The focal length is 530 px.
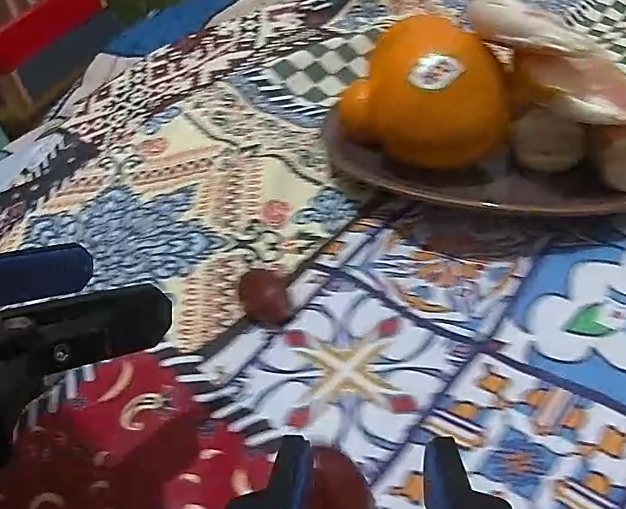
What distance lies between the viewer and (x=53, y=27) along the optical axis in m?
0.968

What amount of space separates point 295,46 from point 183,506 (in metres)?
0.337

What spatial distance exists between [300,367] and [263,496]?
92 millimetres

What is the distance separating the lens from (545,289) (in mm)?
180

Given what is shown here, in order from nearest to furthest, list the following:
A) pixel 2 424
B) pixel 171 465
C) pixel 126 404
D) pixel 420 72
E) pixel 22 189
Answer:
pixel 2 424 → pixel 171 465 → pixel 126 404 → pixel 420 72 → pixel 22 189

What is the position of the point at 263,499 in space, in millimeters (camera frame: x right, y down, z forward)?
(-10, 45, 90)

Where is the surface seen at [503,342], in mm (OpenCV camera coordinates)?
(65, 29, 170)

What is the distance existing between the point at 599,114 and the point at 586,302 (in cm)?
7.2

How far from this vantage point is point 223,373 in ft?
0.624

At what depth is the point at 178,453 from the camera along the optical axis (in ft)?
0.531

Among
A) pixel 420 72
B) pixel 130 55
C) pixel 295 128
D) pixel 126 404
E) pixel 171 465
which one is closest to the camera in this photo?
pixel 171 465

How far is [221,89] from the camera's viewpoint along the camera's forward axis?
32.4cm

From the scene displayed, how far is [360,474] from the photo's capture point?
141mm

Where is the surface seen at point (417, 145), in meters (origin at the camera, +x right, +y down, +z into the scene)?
(0.043, -0.047, 0.217)

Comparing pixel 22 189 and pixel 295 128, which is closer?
pixel 295 128

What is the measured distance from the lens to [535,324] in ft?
0.562

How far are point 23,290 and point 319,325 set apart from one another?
0.113 metres

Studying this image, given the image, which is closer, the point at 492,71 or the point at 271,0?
the point at 492,71

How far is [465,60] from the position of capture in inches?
7.93

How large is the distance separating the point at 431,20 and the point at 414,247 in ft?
0.449

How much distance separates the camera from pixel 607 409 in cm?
13.9

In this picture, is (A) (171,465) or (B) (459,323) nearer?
(A) (171,465)
